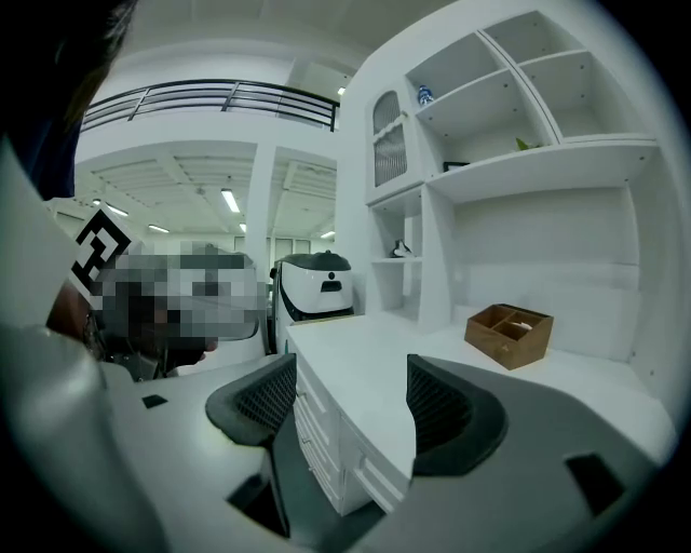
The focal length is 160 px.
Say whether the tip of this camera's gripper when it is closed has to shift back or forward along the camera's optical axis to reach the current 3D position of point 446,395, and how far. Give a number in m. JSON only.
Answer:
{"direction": "back", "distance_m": 0.057}

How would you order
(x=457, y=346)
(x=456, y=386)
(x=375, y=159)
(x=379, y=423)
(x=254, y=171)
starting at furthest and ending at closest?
1. (x=254, y=171)
2. (x=375, y=159)
3. (x=457, y=346)
4. (x=379, y=423)
5. (x=456, y=386)

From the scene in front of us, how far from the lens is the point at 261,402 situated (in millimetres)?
59

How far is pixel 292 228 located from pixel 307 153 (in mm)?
2814

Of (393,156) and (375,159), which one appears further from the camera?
(375,159)

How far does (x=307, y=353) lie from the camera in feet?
1.235

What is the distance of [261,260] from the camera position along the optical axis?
1530mm

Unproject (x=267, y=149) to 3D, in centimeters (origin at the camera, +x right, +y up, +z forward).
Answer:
(-87.1, 138.0, 141.3)

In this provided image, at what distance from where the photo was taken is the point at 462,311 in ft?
1.871

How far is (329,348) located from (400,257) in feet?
1.313

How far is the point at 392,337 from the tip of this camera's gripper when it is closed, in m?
0.429

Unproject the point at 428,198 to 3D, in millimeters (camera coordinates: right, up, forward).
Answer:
(262, 254, 472)

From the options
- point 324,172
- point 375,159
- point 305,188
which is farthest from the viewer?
point 305,188

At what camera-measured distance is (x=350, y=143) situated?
1494mm

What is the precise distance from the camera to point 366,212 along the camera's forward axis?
1275 mm

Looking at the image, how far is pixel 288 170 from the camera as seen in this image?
207.2cm

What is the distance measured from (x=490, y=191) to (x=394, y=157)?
0.380m

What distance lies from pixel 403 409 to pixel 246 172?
328.3 centimetres

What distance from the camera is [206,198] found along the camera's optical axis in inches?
108.64

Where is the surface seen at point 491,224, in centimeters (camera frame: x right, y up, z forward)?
(55.3, 20.0, 49.2)

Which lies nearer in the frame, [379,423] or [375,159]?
[379,423]

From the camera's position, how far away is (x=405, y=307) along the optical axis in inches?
32.70

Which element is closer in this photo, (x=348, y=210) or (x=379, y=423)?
(x=379, y=423)

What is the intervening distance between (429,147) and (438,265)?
450 mm

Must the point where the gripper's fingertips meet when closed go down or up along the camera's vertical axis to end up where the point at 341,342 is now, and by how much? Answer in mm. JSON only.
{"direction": "down", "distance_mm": 137}

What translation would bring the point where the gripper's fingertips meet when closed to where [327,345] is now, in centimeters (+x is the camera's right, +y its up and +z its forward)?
(-4.7, -13.7, 32.4)

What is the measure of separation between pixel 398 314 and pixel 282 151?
2.081 meters
